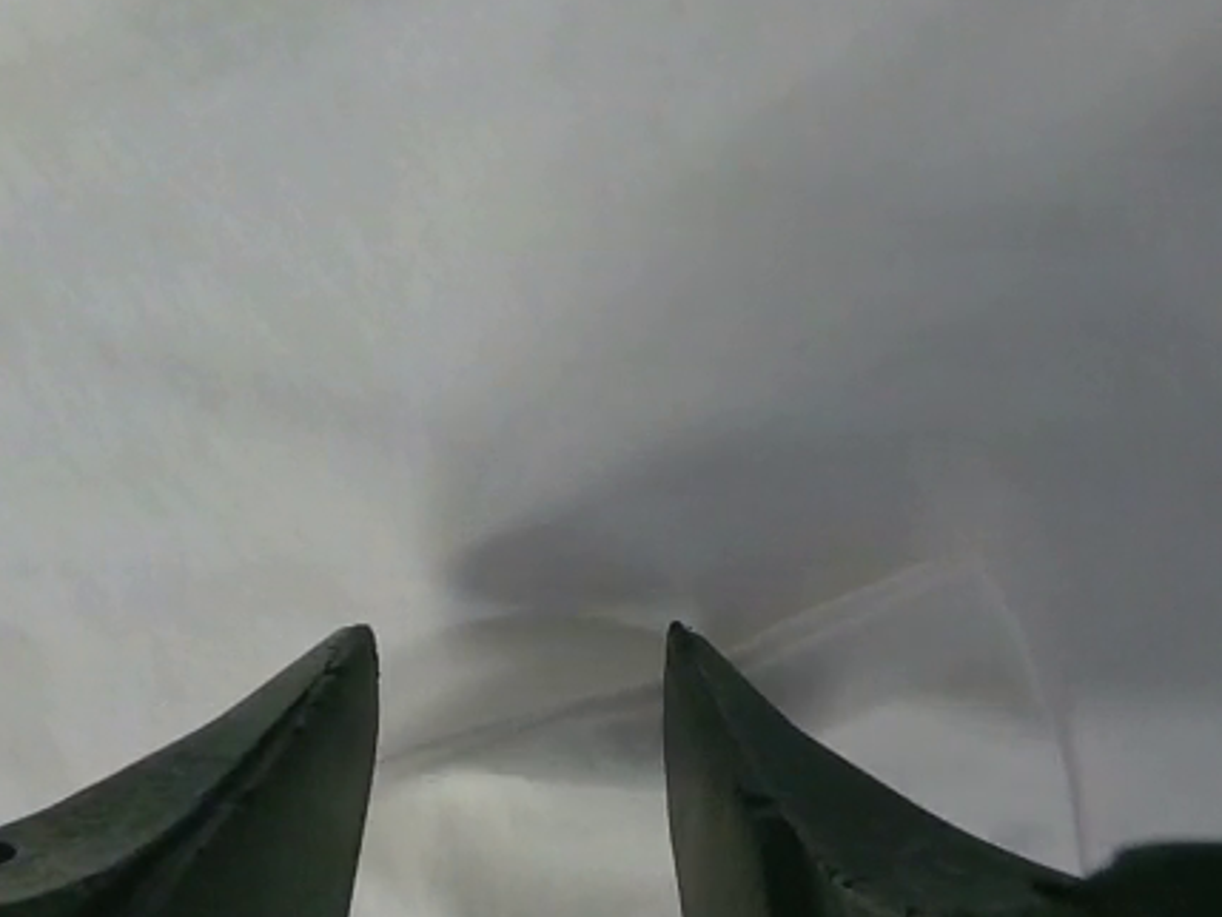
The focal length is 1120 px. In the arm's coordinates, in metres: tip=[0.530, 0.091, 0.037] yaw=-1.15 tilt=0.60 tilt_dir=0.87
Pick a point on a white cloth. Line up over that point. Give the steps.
White cloth: at (884, 260)
Where the gripper would land: (546, 616)
Gap right in the picture ≈ 0.042 m
Gap up in the picture ≈ 0.052 m
Picture right, in the arm's axes = (cos(yaw), sin(yaw)) = (cos(-1.15), sin(-1.15)) = (0.408, -0.913)
Picture up, in the arm's axes = (-sin(yaw), cos(yaw)) = (0.913, 0.408)
Move = gap right × picture right + gap up × picture up = 0.042 × (0.408, -0.913) + 0.052 × (0.913, 0.408) = (0.065, -0.017) m
New position = tip + move = (0.530, 0.091) + (0.065, -0.017) = (0.595, 0.074) m
Length of the move = √(0.065² + (-0.017)²) = 0.067 m
Lined up before the move (within 0.02 m)? 0.067 ≥ 0.02, so no
